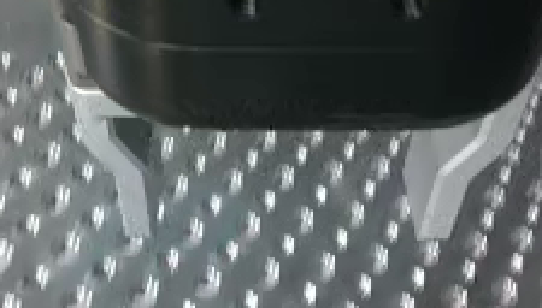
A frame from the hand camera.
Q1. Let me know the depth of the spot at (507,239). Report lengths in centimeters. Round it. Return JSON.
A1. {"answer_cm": 27}

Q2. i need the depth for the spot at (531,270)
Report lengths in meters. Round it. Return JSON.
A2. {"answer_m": 0.26}

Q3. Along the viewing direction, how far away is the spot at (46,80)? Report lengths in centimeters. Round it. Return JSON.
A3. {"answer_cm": 27}

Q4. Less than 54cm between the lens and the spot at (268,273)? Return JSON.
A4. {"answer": true}

